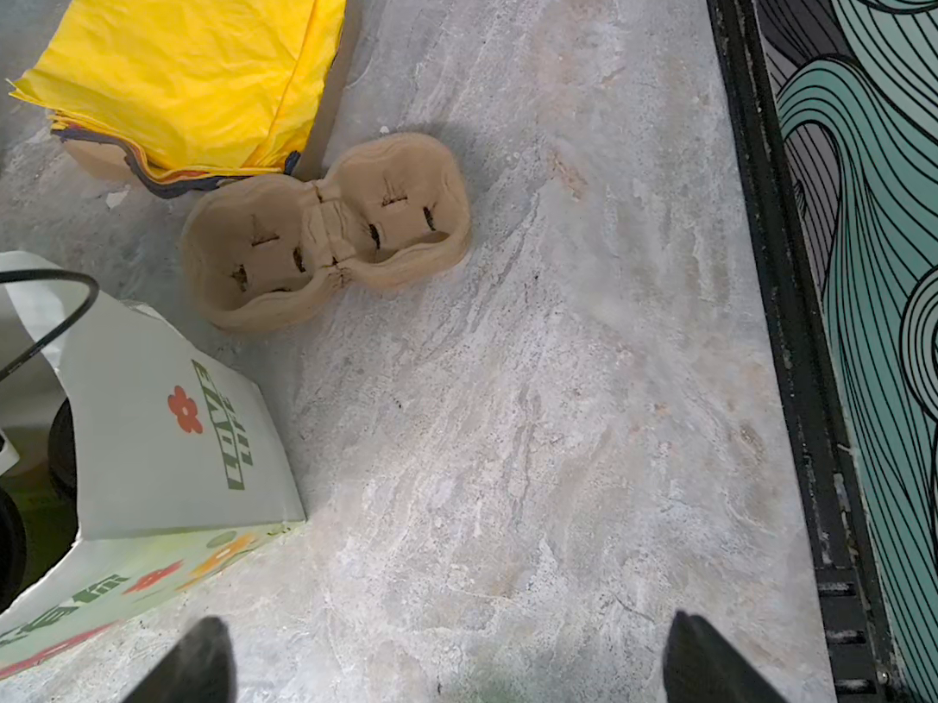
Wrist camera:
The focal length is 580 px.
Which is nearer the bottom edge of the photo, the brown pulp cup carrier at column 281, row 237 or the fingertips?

the fingertips

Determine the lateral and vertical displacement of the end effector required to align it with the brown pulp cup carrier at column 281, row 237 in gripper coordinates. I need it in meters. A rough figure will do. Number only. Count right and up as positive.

[-0.13, -0.07]

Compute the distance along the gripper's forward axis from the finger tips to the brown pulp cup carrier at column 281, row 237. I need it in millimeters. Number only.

388

